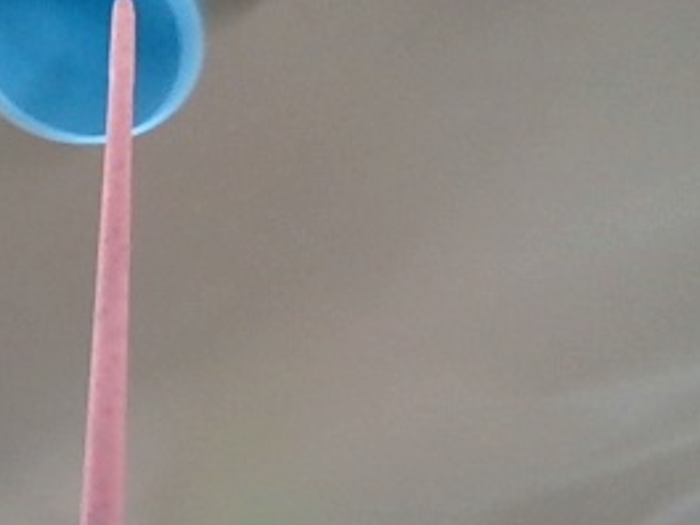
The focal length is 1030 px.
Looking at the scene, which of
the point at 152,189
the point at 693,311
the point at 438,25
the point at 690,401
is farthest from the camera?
the point at 690,401

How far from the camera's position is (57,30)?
389 millimetres

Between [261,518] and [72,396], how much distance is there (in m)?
0.17

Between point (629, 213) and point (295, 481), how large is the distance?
27.4cm

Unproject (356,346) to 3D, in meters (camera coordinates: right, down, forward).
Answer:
(0.002, 0.047, 0.583)

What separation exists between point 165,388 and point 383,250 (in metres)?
0.16

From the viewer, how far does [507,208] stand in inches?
20.51

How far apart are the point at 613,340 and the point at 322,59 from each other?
0.23 meters

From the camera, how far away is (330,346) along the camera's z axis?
582 millimetres

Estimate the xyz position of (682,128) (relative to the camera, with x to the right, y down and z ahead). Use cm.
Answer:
(14.4, -5.8, 49.4)

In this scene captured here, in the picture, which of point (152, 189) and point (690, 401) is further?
point (690, 401)

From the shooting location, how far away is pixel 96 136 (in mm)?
363

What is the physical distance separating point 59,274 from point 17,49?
0.645 feet

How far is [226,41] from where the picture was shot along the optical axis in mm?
455

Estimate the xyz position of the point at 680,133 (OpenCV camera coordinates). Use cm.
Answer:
(14.4, -5.6, 49.7)

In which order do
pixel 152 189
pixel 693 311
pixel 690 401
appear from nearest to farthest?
pixel 152 189, pixel 693 311, pixel 690 401

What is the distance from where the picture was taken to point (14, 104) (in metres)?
0.35

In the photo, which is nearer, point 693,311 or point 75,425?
point 693,311

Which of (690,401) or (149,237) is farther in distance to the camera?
(690,401)

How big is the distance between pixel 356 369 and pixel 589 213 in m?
0.16

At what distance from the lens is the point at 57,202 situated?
50.9 cm

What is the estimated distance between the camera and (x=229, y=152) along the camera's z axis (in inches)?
19.40

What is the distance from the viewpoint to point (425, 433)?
2.088ft
